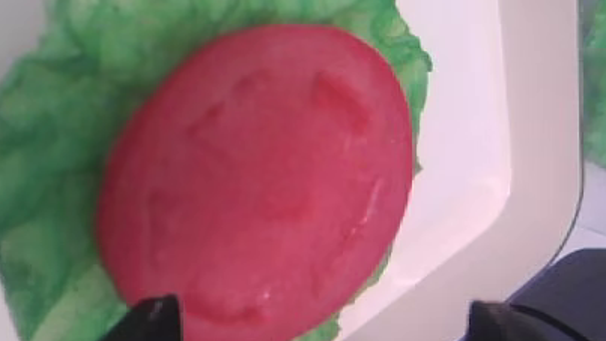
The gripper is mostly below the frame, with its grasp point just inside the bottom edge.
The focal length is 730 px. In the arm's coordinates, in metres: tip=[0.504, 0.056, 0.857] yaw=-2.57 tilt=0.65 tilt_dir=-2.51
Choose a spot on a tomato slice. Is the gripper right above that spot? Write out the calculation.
Tomato slice: at (259, 190)
Spot straight below the gripper: (190, 233)
Gap right in the picture ≈ 0.017 m
Gap up in the picture ≈ 0.006 m
Picture right, in the arm's axes = (cos(yaw), sin(yaw)) = (cos(-2.57), sin(-2.57)) = (-0.841, -0.541)
Picture up, in the arm's axes = (-sin(yaw), cos(yaw)) = (0.541, -0.841)
Move = gap right * picture right + gap up * picture up = 0.017 * (-0.841, -0.541) + 0.006 * (0.541, -0.841) = (-0.011, -0.014) m
Target = tip + move = (0.504, 0.056) + (-0.011, -0.014) = (0.493, 0.042) m
Distance to move = sqrt((-0.011)^2 + (-0.014)^2) = 0.018 m
Lined up (within 0.02 m)? 0.018 < 0.02, so yes
